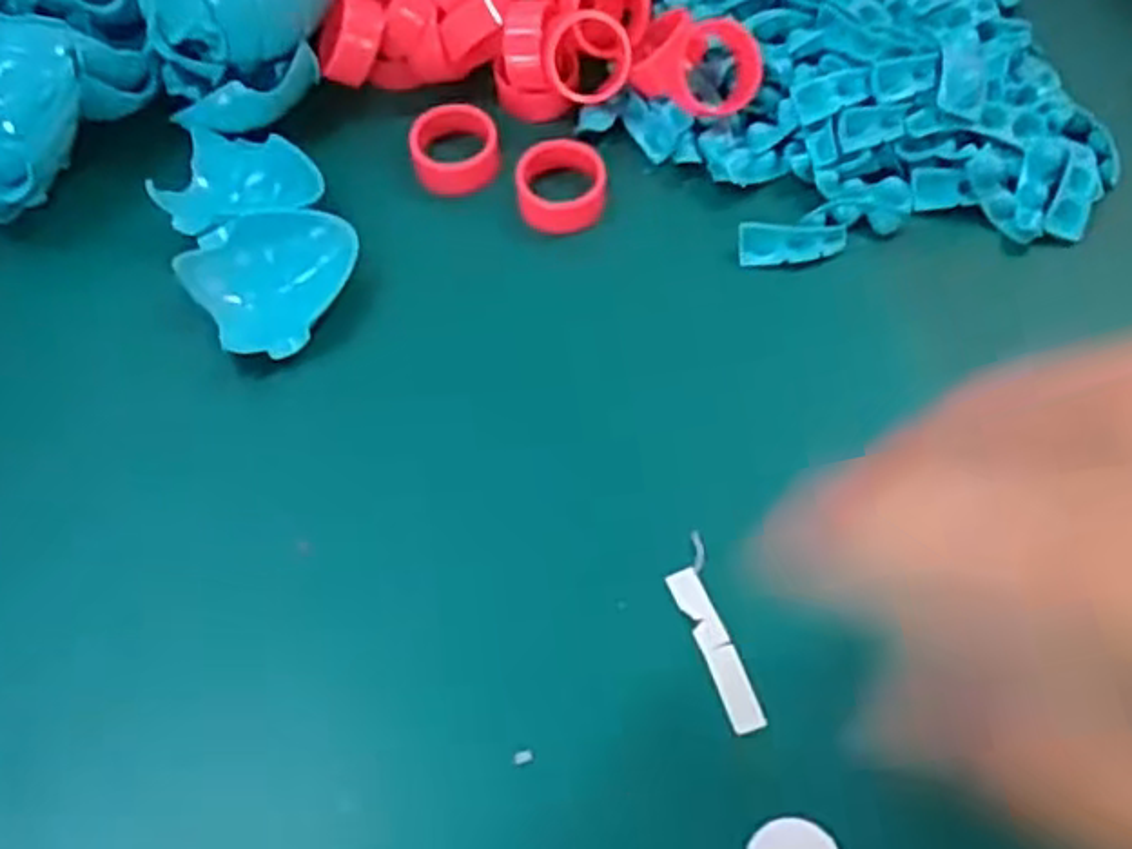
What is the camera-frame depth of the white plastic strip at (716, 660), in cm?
25.1
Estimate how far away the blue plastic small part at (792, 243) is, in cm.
30.0
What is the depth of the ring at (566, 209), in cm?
31.1
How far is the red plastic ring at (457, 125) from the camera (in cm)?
31.7
